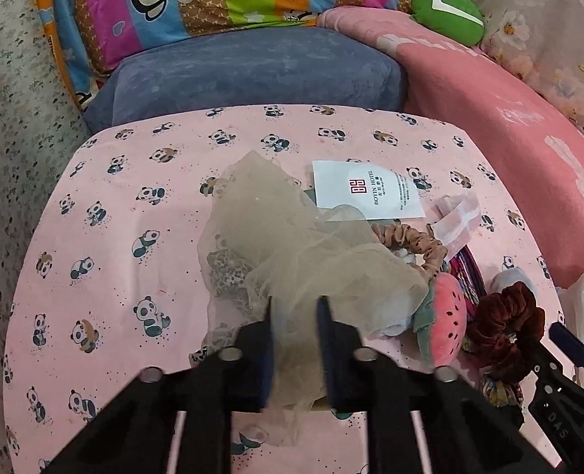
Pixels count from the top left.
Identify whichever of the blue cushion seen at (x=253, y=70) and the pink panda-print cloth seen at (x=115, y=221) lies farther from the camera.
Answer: blue cushion
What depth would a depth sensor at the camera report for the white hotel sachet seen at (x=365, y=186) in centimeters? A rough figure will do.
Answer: 25
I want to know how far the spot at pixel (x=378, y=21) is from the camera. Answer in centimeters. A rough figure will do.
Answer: 63
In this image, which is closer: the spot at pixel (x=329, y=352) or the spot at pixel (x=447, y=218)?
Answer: spot at pixel (x=329, y=352)
